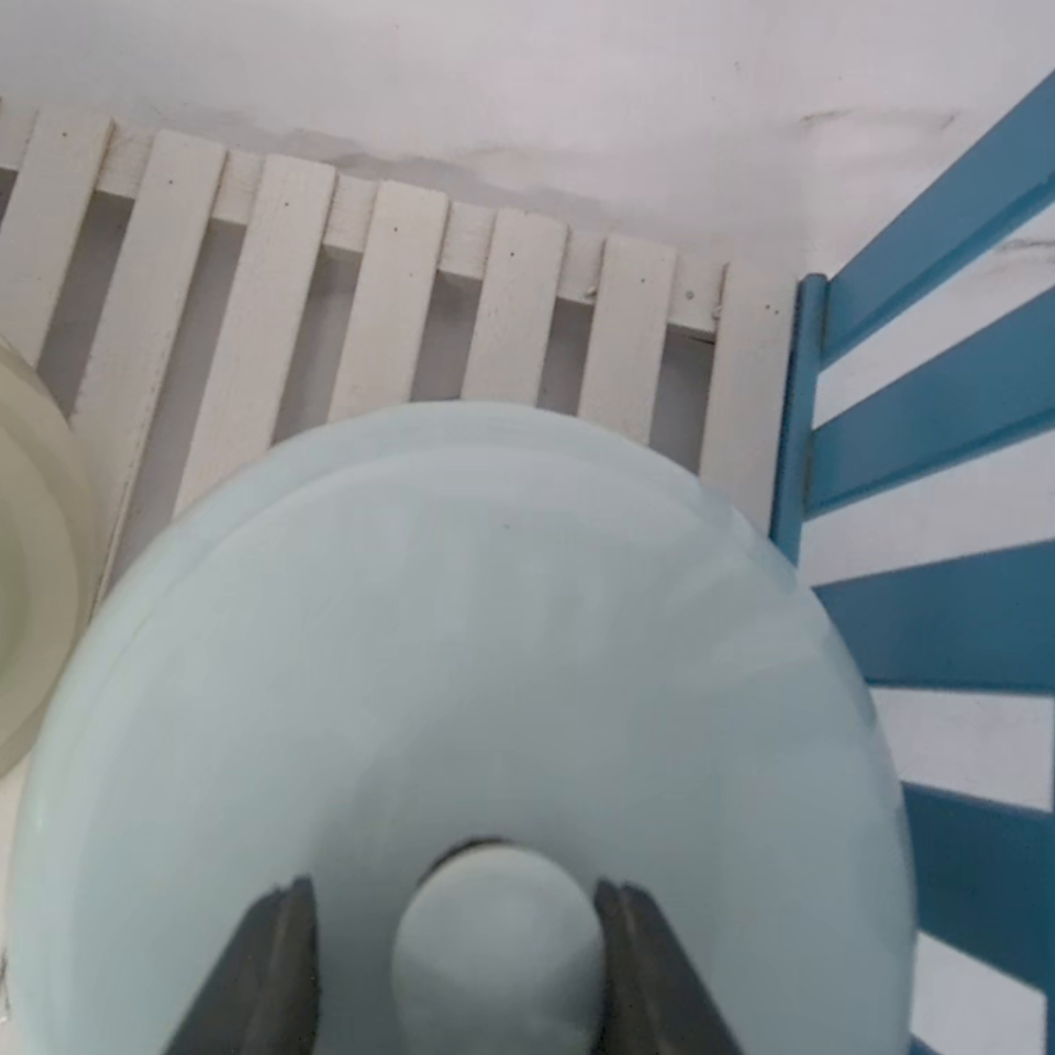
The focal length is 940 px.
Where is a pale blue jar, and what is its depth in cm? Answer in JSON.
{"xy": [307, 659], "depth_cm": 10.6}
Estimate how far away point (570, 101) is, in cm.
27.7
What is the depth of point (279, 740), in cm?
10.3
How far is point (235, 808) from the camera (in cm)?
10.1
